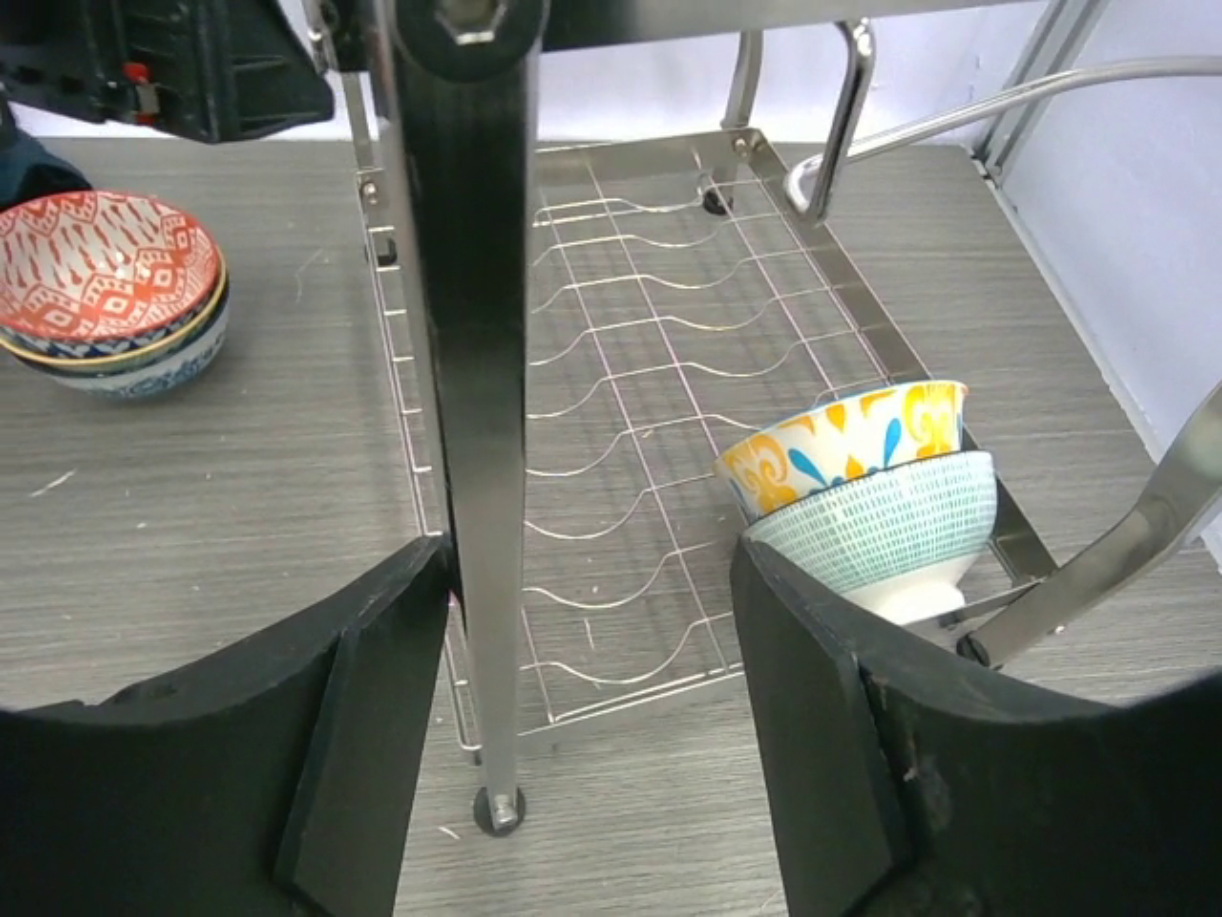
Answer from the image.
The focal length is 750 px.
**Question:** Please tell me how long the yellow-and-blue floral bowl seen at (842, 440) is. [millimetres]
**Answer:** 106 millimeters

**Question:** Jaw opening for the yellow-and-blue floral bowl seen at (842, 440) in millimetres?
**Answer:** 31 millimeters

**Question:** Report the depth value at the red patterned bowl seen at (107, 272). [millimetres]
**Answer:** 448 millimeters

